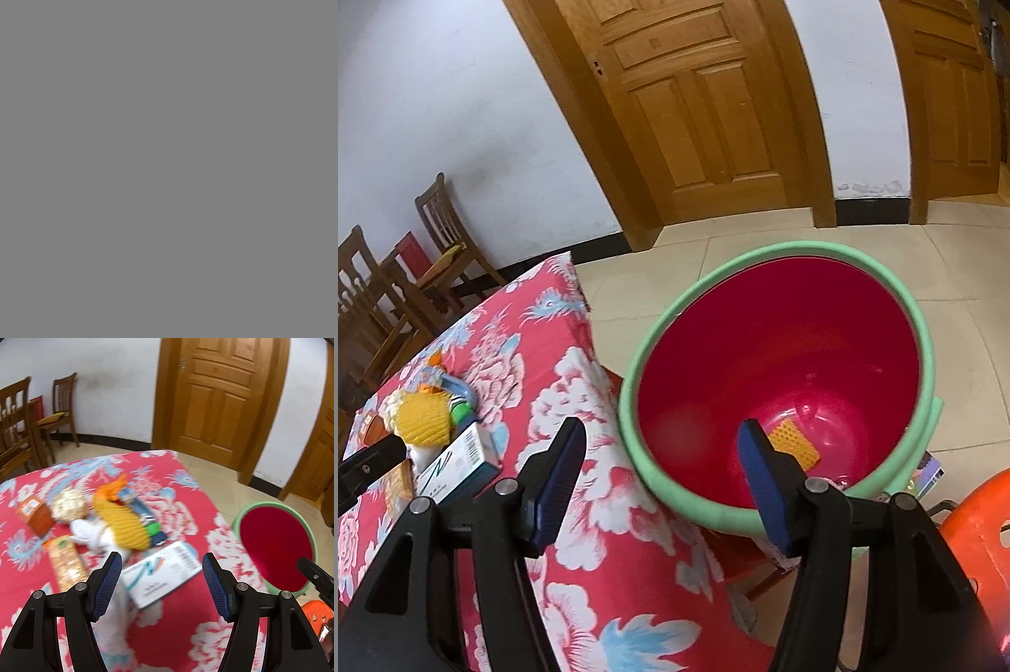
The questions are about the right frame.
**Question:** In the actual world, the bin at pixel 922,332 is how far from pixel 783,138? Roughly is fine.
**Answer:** Approx. 1331mm.

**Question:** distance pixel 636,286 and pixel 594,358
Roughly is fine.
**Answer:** Approx. 1102mm.

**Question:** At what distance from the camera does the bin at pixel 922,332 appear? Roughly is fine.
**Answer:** Approx. 169mm.

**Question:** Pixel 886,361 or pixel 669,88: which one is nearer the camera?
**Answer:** Pixel 886,361.

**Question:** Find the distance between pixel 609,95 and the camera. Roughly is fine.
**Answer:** Approx. 1136mm.

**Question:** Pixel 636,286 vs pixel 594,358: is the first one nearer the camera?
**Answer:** No.

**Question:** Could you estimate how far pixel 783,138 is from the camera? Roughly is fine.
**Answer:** Approx. 1136mm.

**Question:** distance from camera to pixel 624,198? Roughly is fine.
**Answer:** Approx. 1350mm.

